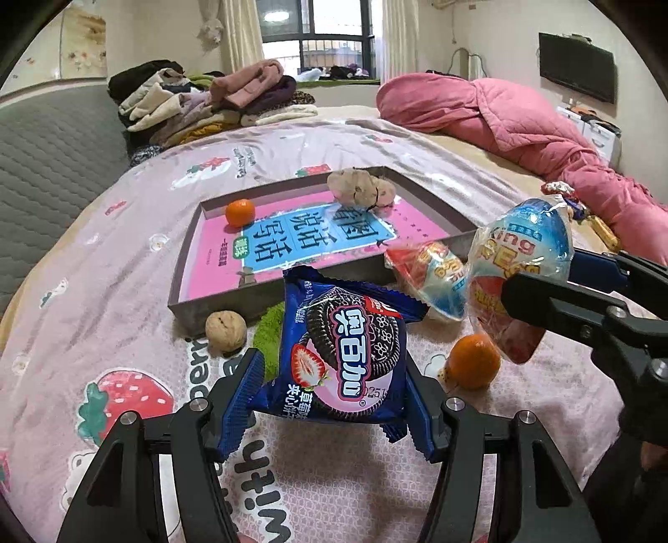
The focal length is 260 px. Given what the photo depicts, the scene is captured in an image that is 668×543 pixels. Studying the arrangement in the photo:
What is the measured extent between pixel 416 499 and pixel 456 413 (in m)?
0.083

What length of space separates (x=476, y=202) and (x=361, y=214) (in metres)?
0.190

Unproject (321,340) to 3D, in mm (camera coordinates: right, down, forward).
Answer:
(-3, 20, 92)

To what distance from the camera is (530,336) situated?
86 millimetres

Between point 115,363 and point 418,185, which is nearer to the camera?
point 115,363

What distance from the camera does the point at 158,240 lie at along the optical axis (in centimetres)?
30.6

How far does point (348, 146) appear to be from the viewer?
551 mm

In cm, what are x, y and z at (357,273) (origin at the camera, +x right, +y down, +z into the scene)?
(2.2, -1.0, 20.6)

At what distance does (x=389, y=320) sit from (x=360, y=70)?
3390 millimetres

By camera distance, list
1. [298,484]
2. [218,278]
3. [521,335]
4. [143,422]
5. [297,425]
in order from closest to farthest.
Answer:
[143,422] < [521,335] < [298,484] < [297,425] < [218,278]

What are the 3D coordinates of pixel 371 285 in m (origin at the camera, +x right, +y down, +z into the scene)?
(0.018, -0.001, 0.111)

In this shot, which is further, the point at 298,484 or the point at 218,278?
the point at 218,278

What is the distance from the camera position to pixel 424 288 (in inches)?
6.66

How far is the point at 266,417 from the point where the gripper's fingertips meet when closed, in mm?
63

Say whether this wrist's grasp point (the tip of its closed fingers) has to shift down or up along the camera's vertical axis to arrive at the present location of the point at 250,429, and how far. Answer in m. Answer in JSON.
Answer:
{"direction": "down", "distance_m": 0.054}

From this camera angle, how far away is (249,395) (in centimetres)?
9.1

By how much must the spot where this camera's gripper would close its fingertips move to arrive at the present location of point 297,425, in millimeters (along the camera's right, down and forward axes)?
(-19, 50, 9)

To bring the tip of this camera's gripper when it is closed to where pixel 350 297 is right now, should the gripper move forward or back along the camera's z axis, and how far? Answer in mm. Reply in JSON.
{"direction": "back", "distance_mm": 29}

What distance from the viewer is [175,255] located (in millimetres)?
281

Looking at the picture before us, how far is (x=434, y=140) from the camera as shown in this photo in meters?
0.651

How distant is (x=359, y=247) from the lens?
0.856 ft

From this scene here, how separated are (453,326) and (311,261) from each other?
0.141m

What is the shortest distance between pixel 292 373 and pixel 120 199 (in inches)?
27.10

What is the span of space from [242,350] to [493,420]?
166 millimetres

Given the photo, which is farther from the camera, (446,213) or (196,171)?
(196,171)

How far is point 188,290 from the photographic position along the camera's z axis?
0.223 meters

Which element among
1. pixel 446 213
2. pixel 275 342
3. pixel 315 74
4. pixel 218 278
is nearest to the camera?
pixel 275 342
